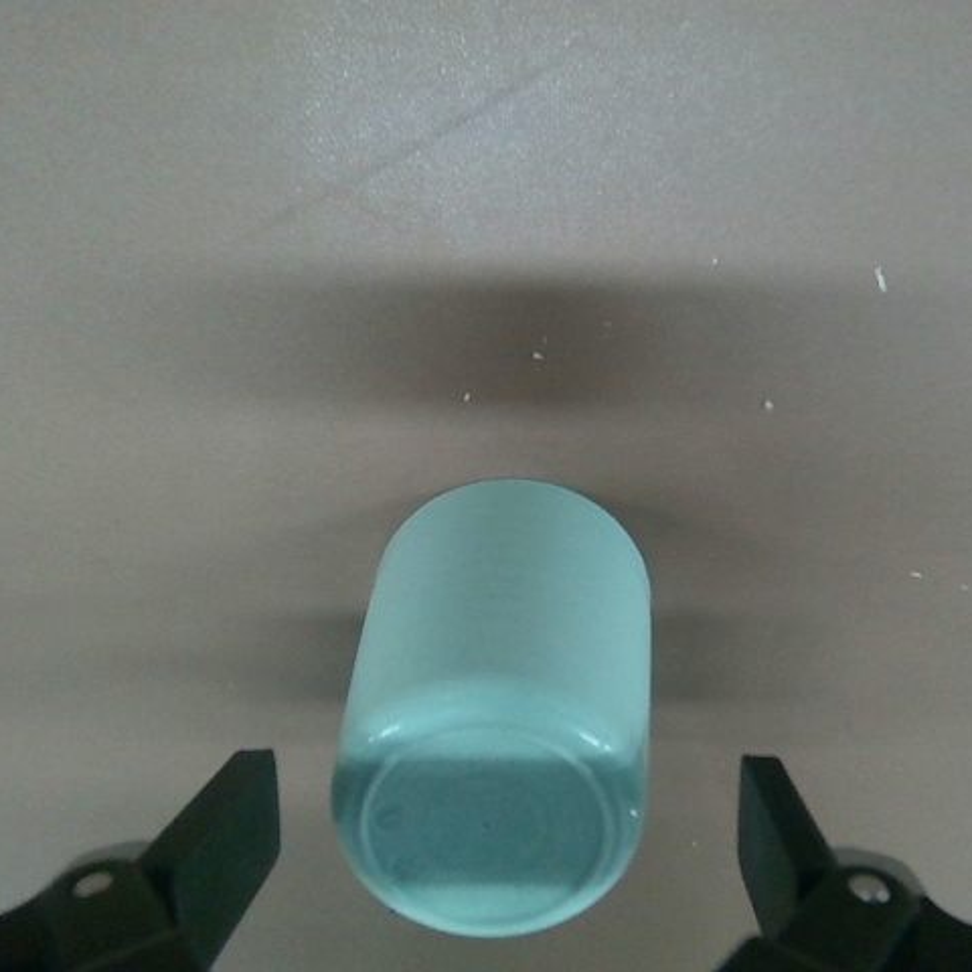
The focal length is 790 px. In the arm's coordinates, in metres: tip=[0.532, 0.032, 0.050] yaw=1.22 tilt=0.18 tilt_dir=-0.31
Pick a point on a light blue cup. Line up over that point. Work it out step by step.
Light blue cup: at (493, 774)
Spot straight below the gripper: (516, 774)
Error right in the picture ~ -0.003 m
Error up in the picture ~ 0.021 m
Picture right, in the arm's axes = (cos(yaw), sin(yaw)) = (cos(1.22), sin(1.22)) = (0.344, 0.939)
Picture up, in the arm's axes = (-sin(yaw), cos(yaw)) = (-0.939, 0.344)
Move = error right * picture right + error up * picture up = -0.003 * (0.344, 0.939) + 0.021 * (-0.939, 0.344) = (-0.021, 0.004) m
New position = tip + move = (0.532, 0.032) + (-0.021, 0.004) = (0.511, 0.036) m
Distance to move = sqrt((-0.021)**2 + 0.004**2) = 0.021 m
Lined up already (within 0.02 m)? 0.021 >= 0.02, so no
